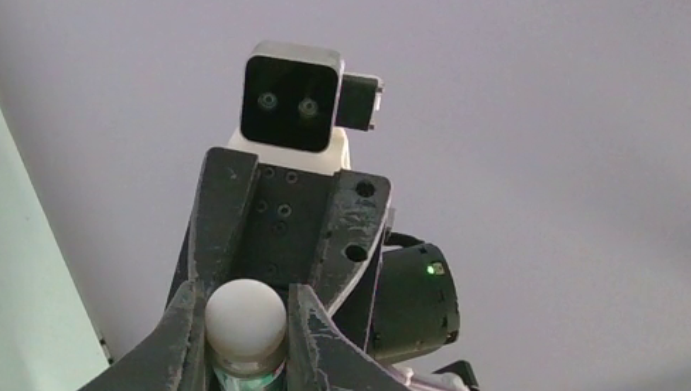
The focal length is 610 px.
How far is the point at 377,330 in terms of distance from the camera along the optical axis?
30.7 centimetres

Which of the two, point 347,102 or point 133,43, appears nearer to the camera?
point 347,102

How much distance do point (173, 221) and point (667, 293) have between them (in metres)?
0.662

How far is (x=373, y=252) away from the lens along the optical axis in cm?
24.3

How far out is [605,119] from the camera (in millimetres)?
821

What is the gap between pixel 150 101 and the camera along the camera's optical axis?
842 mm

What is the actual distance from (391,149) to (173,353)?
29.47 inches

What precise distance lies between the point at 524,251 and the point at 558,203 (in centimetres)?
7.5

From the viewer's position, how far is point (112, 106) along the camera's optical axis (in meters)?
0.845

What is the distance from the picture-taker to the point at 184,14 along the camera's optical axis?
0.832 metres

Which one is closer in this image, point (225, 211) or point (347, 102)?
point (225, 211)

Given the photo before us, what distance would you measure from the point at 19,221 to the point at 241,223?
607mm

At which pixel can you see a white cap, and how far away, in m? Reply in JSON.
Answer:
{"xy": [244, 318], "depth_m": 0.120}

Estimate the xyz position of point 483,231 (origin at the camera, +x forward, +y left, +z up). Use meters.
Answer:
(0.837, -0.178, -0.049)

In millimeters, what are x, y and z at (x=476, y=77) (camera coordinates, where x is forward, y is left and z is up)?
(823, -165, 152)

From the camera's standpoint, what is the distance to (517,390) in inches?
33.53

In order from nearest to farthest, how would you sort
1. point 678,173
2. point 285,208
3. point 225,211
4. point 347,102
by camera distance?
point 225,211 → point 285,208 → point 347,102 → point 678,173

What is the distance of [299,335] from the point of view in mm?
113
